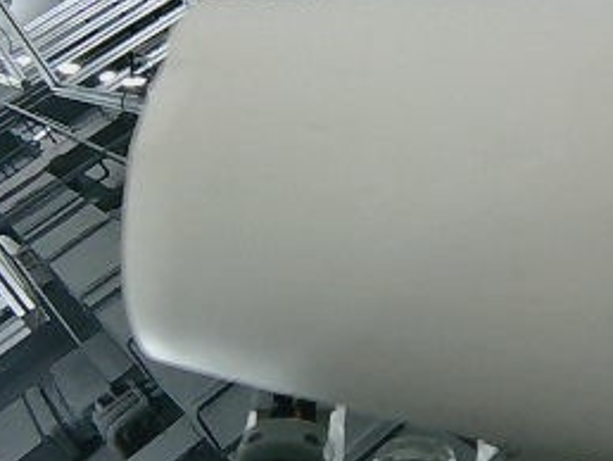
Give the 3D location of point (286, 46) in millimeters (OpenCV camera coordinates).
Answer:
(-2, -21, 127)

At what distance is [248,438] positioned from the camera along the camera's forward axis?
0.513 ft

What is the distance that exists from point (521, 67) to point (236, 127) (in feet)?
0.107

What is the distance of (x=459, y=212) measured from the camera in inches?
4.42

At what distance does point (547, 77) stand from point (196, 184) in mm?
41

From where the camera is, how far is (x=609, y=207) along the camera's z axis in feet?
0.346

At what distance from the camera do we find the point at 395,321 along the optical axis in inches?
4.65

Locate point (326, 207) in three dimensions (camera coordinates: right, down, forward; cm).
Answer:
(0.2, -0.2, 11.9)

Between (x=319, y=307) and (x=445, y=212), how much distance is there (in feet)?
0.061

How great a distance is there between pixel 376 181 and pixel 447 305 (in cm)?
1.5

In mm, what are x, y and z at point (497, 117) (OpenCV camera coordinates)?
(20, -12, 113)

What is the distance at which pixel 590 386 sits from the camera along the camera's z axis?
0.363 feet

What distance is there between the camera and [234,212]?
4.87 inches

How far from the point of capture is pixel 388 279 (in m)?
0.117

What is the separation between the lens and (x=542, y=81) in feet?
0.366

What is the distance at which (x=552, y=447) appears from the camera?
0.394 feet
